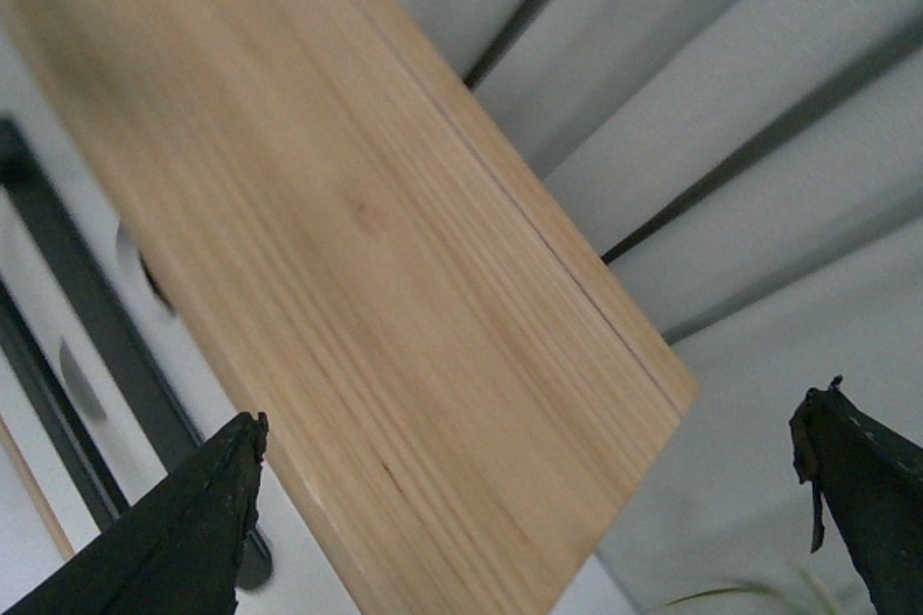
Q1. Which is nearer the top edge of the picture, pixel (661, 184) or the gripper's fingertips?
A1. pixel (661, 184)

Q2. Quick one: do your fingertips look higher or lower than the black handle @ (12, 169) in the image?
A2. lower

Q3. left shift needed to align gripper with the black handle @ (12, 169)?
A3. yes

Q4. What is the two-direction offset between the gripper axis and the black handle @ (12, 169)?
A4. left: 17.9 cm, down: 2.4 cm

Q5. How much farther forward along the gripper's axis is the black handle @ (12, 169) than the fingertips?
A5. 16.2 cm

